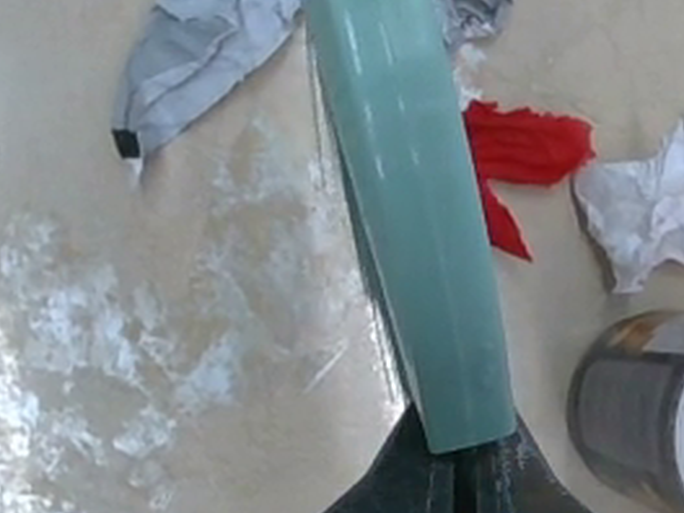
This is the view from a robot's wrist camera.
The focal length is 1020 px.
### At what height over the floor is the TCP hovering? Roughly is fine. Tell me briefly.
The drop is 9 inches.

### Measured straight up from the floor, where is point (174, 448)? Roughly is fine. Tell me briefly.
Its height is 0 inches.

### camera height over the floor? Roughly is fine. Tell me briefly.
The camera is at 15 inches.

